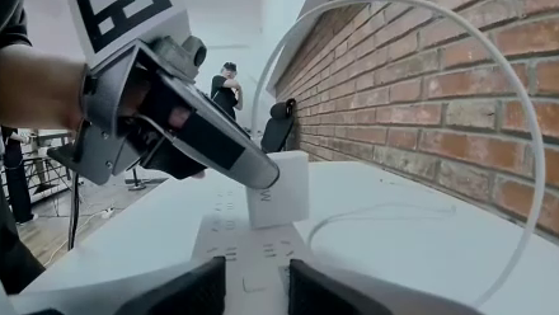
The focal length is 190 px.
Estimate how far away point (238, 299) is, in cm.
10.0
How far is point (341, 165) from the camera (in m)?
0.582
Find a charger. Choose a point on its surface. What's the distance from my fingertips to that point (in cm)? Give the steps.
Where the fingertips would meet: pixel (242, 256), depth ≈ 10.7 cm
Charger: pixel (281, 191), depth ≈ 15.2 cm
Ahead = object depth − fingertip depth = 15.2 − 10.7 = 4.5 cm
Right of the fingertips ≈ 2.9 cm
Down from the fingertips ≈ -3.3 cm
Distance = √(ahead² + right² + down²) = √(4.5² + 2.9² + (-3.3)²) = 6.3 cm
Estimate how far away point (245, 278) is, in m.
0.109
